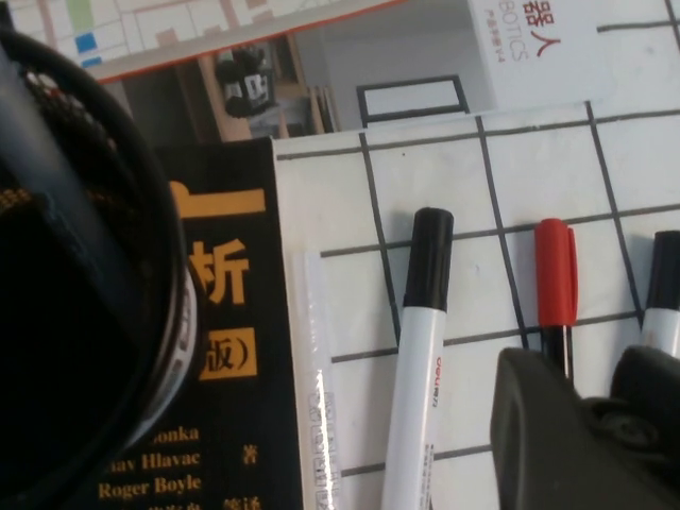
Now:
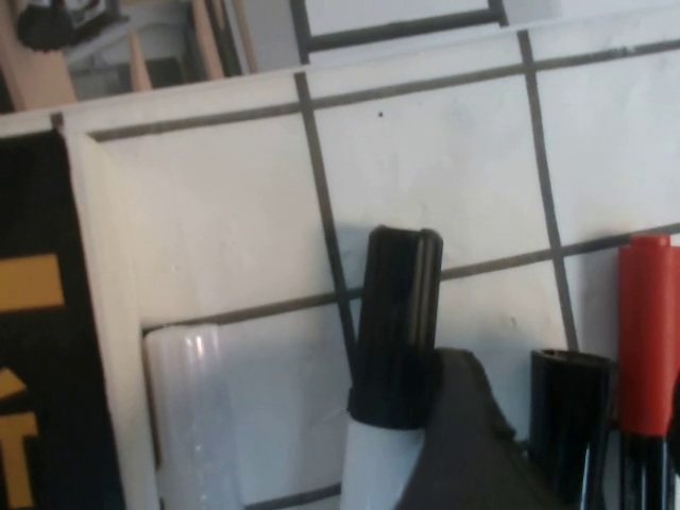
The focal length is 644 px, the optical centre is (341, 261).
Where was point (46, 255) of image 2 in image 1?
[258, 189]
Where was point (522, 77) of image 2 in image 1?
[478, 139]
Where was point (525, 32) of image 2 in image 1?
[479, 117]
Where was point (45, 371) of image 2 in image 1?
[254, 241]
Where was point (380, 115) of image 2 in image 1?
[403, 154]
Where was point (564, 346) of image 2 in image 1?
[507, 284]
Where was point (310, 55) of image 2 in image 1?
[368, 124]
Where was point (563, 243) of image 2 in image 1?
[504, 226]
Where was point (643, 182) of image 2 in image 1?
[547, 195]
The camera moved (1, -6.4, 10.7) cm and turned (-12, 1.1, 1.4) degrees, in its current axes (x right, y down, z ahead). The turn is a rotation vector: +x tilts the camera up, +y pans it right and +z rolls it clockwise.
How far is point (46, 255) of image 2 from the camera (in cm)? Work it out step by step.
In image 1: (258, 189)
Lens distortion: small
Without the rotation = (258, 189) rotated by (12, -1.1, -1.4) degrees = (238, 49)
Parallax in y = 49 - 255 = -206 px
Pixels from centre = 49 - 261 = -212 px
Depth = (focal length · move down - pixels from centre · move ahead) / parallax = (644 · (-6.4) - (-212) · 10.7) / (-206) = (-4121.6 - (-2268.4)) / (-206) = -1853.2 / (-206) = 9.0 cm
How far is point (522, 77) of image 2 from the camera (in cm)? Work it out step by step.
In image 1: (478, 139)
Lens distortion: small
Without the rotation = (478, 139) rotated by (12, -1.1, -1.4) degrees = (469, -11)
Parallax in y = -11 - 77 = -88 px
Pixels from centre = -11 - 261 = -272 px
Depth = (focal length · move down - pixels from centre · move ahead) / parallax = (644 · (-6.4) - (-272) · 10.7) / (-88) = (-4121.6 - (-2910.4)) / (-88) = -1211.2 / (-88) = 13.8 cm
